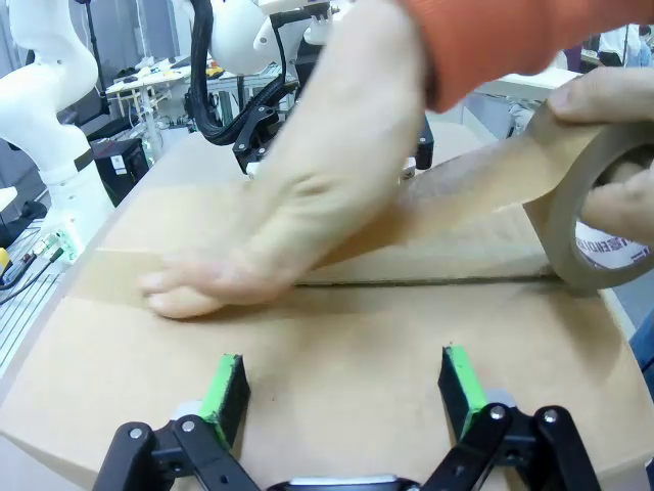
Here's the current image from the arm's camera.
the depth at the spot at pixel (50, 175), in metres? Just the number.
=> 0.524
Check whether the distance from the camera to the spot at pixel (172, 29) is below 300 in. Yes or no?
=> Yes.
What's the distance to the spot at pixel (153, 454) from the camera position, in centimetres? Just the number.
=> 8.5
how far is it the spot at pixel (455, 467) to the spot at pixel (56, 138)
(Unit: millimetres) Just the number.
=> 707
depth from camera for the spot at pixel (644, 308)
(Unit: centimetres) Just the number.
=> 128.4
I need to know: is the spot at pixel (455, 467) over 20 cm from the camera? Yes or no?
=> No.
